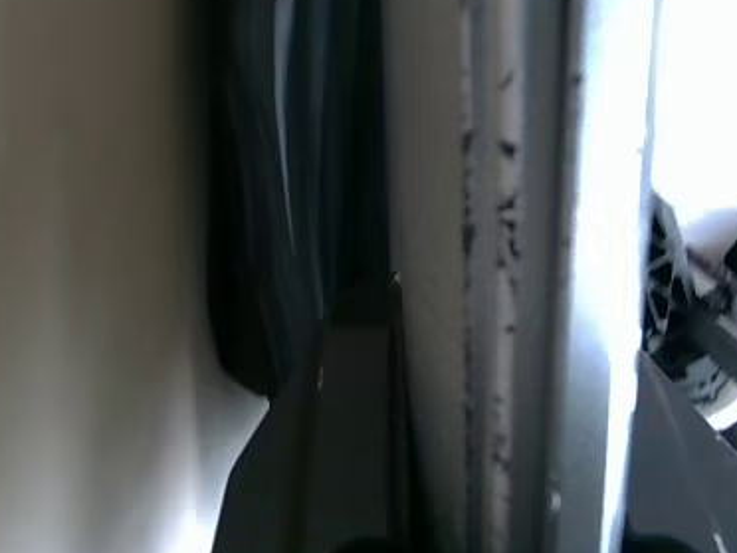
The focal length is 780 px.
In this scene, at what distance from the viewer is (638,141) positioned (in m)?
0.053

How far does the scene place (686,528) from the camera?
6.2 cm

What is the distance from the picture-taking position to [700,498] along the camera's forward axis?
0.212 feet

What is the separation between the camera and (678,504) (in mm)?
63

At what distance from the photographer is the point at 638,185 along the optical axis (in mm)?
54

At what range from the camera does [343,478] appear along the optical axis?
64 millimetres

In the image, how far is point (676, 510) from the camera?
0.063 m

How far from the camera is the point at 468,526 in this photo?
0.059m

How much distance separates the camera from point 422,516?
2.62 inches
